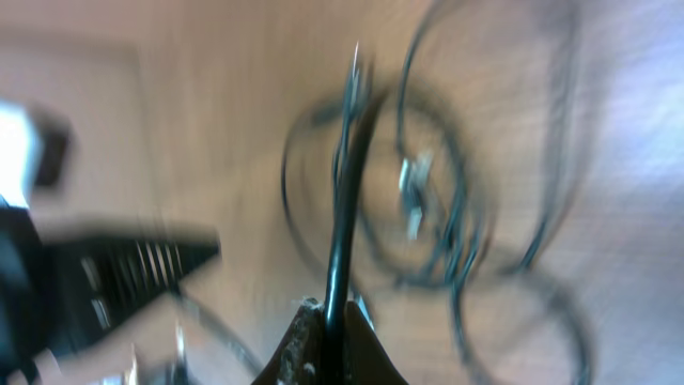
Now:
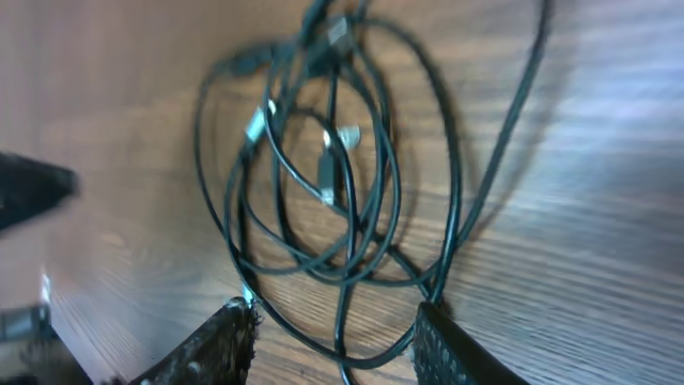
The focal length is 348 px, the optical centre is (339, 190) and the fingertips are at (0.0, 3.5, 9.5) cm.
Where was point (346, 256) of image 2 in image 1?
[446, 262]
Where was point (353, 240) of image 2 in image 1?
[448, 246]
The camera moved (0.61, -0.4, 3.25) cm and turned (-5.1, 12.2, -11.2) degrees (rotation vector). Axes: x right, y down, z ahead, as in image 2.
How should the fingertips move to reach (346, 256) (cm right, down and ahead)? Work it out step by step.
Match in image 1: (446, 262)
Lens distortion: small, but the shift is too small to rely on once the turn is undone
Estimated depth ≈ 19.4 cm
Right of the camera = (x - centre x) · depth / focal length = (346 - 339) · 19.4 / 348 = 0.4 cm
Down from the camera = (y - centre y) · depth / focal length = (256 - 190) · 19.4 / 348 = 3.7 cm
Offset = (right, down, depth) - fingertips = (0.4, 3.7, 19.4) - (0.0, 3.5, 9.5) = (0.4, 0.2, 9.9) cm
Would the fingertips close on that exact spot? no
